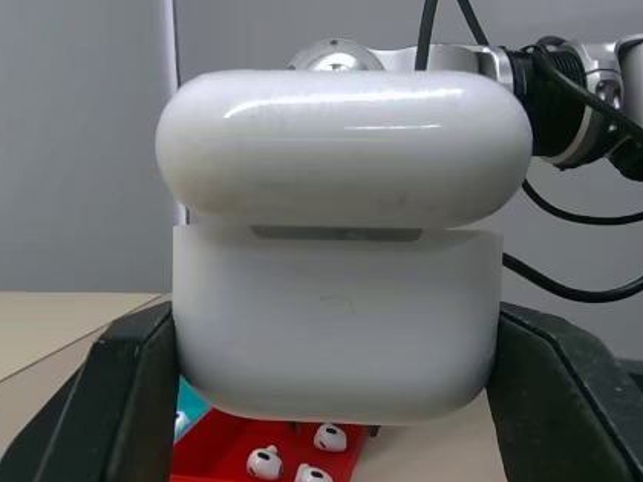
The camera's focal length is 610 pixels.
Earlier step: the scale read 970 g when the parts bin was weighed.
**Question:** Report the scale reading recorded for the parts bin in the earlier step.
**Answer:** The scale read 970 g for the parts bin.

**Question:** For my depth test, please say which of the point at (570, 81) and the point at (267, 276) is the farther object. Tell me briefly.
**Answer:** The point at (570, 81) is further away.

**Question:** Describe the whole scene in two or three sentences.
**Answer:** A glossy white case with a rounded lid is held between two dark gripper fingers. Below it, small white earbuds with black spots lie in a red tray, and part of a teal tray is visible beside it. A silver and white robot arm with black cables is behind the case, in front of a grey background.

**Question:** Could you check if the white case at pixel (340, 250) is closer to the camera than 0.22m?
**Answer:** Yes

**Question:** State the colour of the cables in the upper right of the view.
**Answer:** The cables are black.

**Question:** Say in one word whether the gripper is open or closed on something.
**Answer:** Closed

